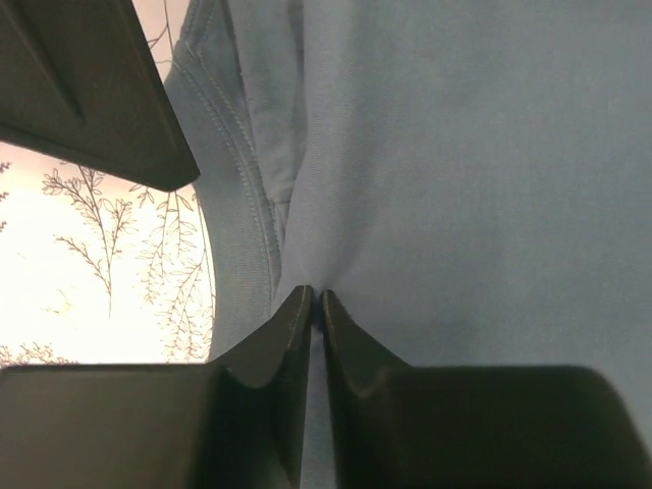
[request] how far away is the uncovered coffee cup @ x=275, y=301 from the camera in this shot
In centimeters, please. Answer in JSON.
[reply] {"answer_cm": null}
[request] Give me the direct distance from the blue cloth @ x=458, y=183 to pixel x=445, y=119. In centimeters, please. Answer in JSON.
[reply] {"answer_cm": 2.5}
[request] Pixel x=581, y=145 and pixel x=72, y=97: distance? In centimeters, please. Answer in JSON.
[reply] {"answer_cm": 16.9}
